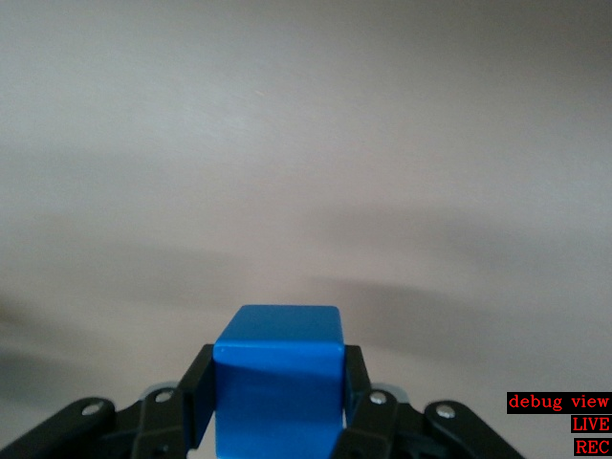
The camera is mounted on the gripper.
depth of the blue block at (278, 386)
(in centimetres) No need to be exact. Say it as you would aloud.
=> fourteen centimetres
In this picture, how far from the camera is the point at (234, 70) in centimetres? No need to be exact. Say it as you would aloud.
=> twenty-nine centimetres
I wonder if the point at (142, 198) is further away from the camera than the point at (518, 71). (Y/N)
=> Y
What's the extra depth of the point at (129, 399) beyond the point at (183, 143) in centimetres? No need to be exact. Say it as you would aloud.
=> five centimetres
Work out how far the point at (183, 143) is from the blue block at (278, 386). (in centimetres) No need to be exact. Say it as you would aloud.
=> twenty-three centimetres
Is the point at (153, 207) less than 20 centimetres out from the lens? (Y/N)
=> N
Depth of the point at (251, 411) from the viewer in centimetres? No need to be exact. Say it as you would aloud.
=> fourteen centimetres
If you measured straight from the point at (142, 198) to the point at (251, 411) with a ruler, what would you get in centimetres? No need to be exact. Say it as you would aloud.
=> twenty-three centimetres
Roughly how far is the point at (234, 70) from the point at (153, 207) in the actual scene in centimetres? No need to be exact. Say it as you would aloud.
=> thirteen centimetres
